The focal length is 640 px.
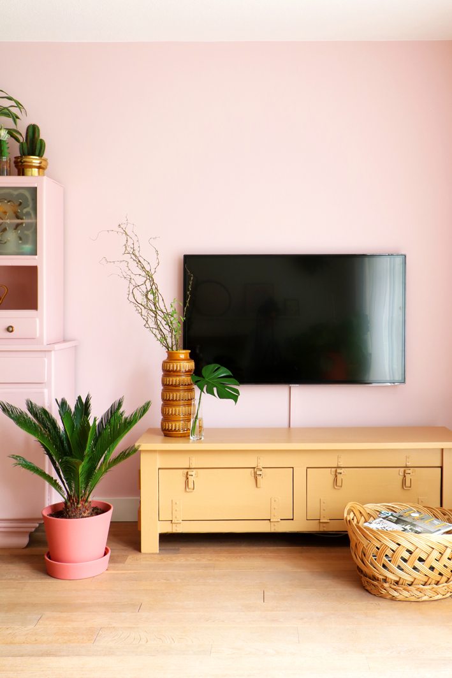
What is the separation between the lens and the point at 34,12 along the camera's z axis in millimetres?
3057

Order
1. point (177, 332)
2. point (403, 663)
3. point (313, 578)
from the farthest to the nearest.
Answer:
point (177, 332) → point (313, 578) → point (403, 663)

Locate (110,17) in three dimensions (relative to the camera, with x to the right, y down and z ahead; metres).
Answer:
(-0.56, -1.56, 3.12)

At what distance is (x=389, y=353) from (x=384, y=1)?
5.56ft

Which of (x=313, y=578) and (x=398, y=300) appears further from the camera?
(x=398, y=300)

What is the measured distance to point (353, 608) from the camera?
2.40 m

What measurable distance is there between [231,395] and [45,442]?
0.88 m

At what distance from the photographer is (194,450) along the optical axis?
9.90ft

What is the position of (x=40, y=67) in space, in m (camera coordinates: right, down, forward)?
(-0.99, -1.44, 3.40)

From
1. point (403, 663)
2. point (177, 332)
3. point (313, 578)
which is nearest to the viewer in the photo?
point (403, 663)

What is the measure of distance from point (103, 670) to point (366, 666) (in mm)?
824

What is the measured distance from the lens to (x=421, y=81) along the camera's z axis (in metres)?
3.40

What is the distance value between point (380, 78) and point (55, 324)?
2.15 m

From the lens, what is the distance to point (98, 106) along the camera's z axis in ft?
11.2

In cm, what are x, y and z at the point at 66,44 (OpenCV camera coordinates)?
(-85, -156, 339)

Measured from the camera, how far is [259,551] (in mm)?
3021

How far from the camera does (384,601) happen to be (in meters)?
2.46

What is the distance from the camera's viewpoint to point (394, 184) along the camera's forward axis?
3.42 metres

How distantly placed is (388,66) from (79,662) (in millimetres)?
3126

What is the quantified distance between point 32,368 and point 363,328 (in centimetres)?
169

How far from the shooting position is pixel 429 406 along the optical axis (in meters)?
3.46

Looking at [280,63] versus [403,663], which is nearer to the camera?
[403,663]

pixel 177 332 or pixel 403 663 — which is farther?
pixel 177 332
